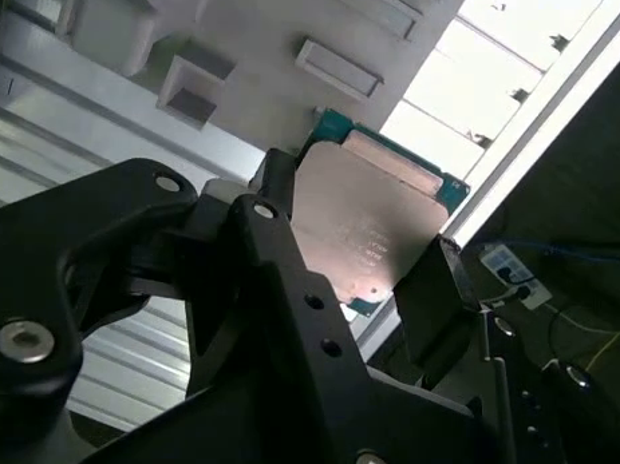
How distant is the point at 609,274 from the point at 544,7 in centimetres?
122.1

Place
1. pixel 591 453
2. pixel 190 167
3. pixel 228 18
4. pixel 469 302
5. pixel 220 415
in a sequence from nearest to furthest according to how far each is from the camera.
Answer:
pixel 220 415
pixel 591 453
pixel 469 302
pixel 228 18
pixel 190 167

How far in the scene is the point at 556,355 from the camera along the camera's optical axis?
1535mm

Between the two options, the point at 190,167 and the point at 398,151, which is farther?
the point at 190,167

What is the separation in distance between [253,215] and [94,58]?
0.527 feet

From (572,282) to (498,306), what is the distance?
0.652ft

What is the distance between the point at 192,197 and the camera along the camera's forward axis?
0.348 ft

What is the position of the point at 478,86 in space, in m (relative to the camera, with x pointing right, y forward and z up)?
(0.116, 0.362, 0.100)

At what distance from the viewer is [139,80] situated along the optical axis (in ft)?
1.218

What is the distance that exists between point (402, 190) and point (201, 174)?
294mm

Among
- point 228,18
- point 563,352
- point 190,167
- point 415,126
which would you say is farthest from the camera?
point 563,352

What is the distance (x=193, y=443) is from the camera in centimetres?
6.4

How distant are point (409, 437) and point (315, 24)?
0.312m

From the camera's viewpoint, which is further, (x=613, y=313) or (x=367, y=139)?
(x=613, y=313)

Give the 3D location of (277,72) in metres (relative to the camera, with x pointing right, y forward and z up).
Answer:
(-0.022, 0.360, 0.107)

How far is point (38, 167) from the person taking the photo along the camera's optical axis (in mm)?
417

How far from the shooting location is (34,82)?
15.04 inches

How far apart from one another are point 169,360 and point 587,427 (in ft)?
1.526

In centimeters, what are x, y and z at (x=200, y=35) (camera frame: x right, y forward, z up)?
(-7.2, 35.2, 13.0)

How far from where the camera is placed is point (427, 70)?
35.7 centimetres

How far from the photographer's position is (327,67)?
13.59 inches

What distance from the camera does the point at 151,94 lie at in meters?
0.380
